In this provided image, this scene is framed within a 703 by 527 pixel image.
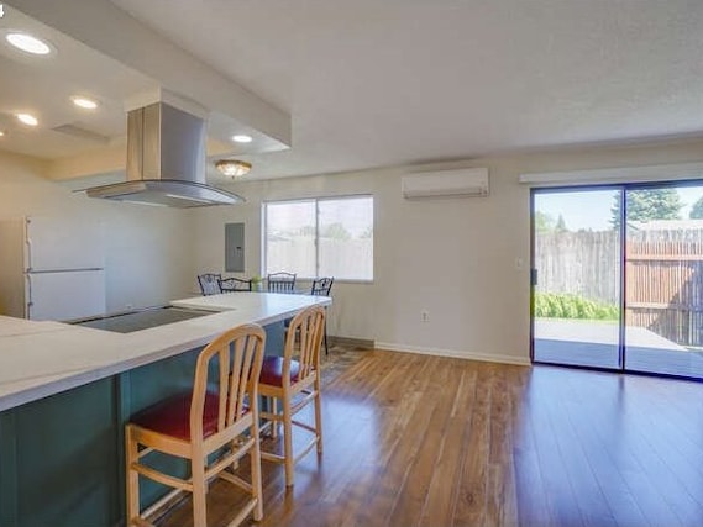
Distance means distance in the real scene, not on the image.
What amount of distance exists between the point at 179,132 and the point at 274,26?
0.83 metres

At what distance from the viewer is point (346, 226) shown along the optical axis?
5.27 metres

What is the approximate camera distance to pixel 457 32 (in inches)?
74.6

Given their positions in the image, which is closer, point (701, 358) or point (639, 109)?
point (639, 109)

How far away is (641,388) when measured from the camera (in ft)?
11.8

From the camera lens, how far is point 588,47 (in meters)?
2.05

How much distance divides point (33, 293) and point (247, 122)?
2788 millimetres

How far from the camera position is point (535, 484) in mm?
2101

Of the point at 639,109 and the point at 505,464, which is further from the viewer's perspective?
the point at 639,109

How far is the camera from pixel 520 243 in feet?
14.2

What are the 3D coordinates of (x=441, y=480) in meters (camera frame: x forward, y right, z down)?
(2.12, 0.51, 1.23)

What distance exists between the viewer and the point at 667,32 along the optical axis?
6.26 ft

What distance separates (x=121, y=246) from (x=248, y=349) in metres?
4.52

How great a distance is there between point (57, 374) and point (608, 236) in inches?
187

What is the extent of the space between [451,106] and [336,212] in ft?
8.86

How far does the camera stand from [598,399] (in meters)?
3.31

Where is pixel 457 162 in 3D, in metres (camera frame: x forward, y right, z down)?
(4.56, 1.29, -1.23)

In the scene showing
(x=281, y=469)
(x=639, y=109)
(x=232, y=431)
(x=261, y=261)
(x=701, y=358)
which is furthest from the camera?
(x=261, y=261)

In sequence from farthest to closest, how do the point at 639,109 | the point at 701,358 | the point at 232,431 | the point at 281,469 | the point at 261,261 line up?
the point at 261,261 → the point at 701,358 → the point at 639,109 → the point at 281,469 → the point at 232,431

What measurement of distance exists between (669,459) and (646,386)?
5.05 feet

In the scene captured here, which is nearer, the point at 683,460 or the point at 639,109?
the point at 683,460

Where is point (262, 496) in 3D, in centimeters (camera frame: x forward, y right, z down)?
(195, -47, 123)

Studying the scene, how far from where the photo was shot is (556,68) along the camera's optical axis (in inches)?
89.7
